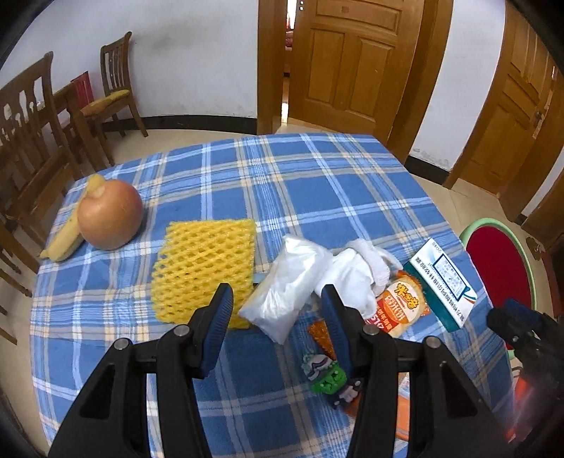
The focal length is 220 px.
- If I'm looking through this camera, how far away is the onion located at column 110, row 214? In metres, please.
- I'd say 0.150 m.
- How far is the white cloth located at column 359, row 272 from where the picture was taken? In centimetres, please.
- About 13.7 cm.
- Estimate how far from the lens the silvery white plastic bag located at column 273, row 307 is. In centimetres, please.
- Roughly 12.6 cm.
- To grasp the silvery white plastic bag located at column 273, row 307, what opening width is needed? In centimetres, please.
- That'd be about 3.0 cm.
